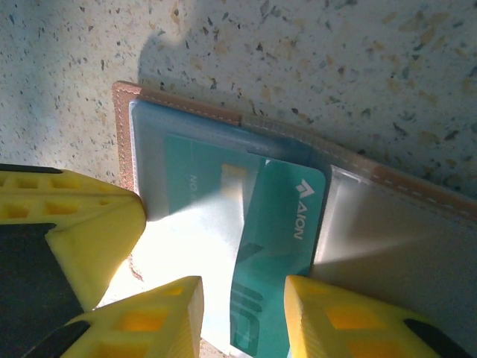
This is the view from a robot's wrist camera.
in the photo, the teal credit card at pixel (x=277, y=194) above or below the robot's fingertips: above
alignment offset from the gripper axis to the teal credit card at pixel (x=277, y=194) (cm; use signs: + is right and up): 0.9, 3.3
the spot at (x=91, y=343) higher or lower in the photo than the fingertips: lower
